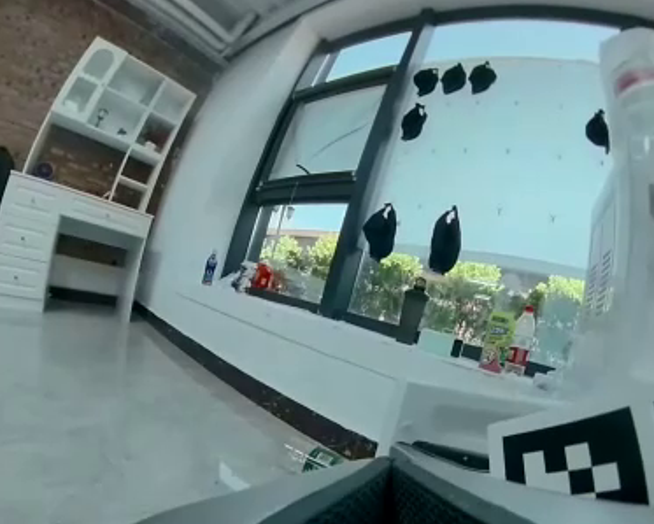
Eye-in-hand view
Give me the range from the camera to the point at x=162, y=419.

646 mm

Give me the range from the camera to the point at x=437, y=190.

1119 mm

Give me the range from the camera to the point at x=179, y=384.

942 mm

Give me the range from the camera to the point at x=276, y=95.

1920 mm

